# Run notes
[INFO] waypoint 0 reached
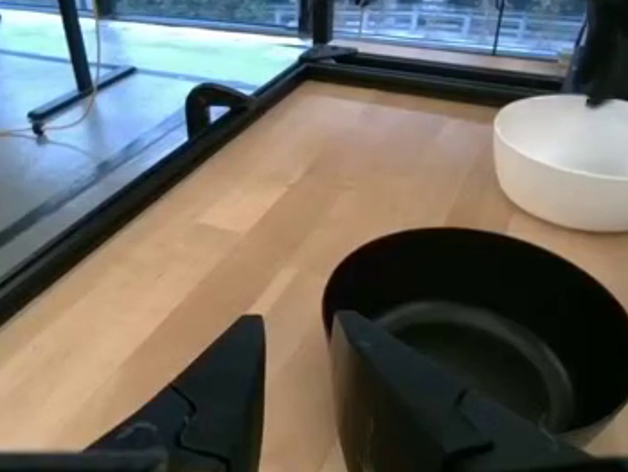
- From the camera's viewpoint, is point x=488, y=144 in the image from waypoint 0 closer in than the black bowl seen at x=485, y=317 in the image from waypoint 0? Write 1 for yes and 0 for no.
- 0
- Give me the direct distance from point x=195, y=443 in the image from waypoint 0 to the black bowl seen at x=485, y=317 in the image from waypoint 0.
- Approximately 34.8 centimetres
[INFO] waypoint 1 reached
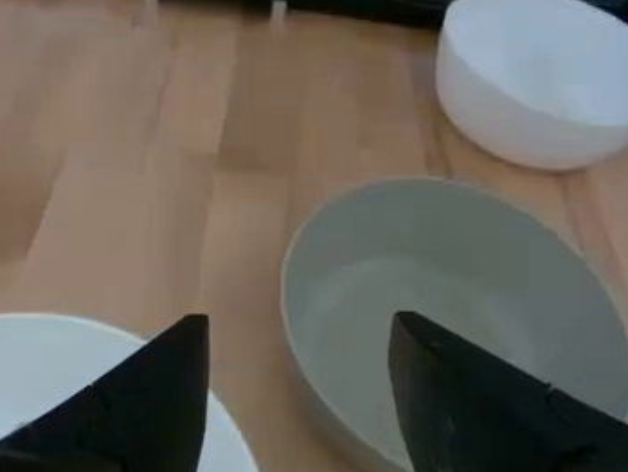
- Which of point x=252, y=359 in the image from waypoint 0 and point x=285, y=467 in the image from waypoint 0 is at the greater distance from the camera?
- Point x=285, y=467 in the image from waypoint 0
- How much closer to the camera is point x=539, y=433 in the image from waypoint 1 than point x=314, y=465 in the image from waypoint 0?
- 23.7 centimetres
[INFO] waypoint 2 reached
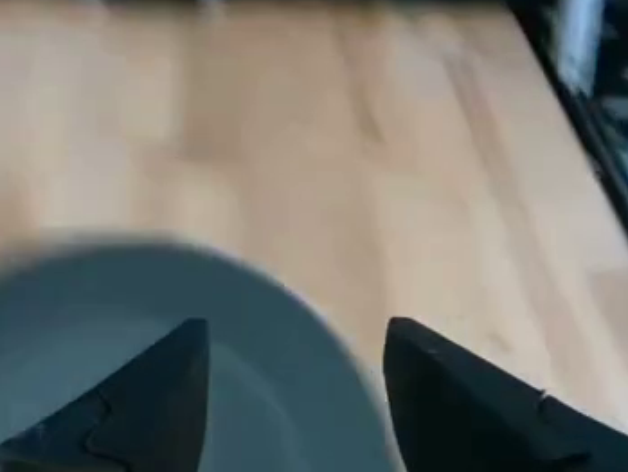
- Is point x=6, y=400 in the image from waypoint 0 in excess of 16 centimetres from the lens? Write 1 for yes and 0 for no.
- 1
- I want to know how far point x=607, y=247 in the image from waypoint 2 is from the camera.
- Approximately 42.9 centimetres
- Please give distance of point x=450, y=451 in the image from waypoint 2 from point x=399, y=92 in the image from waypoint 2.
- Approximately 41.9 centimetres
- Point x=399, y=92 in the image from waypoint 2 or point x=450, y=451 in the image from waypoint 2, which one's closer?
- Point x=450, y=451 in the image from waypoint 2
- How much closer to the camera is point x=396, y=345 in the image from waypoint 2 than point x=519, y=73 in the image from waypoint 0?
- 61.3 centimetres
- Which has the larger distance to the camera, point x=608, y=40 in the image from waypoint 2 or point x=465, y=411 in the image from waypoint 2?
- Point x=608, y=40 in the image from waypoint 2
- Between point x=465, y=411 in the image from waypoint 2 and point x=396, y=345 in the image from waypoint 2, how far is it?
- Approximately 2.4 centimetres
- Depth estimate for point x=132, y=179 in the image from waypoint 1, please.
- Approximately 34.5 centimetres
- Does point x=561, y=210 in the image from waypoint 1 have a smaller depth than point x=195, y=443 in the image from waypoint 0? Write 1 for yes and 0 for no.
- 0
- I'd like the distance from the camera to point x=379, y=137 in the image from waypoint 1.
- Approximately 41.5 centimetres
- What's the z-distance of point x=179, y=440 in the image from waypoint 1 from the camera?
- Approximately 7.8 centimetres
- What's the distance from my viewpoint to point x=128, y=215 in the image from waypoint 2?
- Approximately 35.9 centimetres
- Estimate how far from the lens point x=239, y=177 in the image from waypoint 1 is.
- Approximately 36.5 centimetres
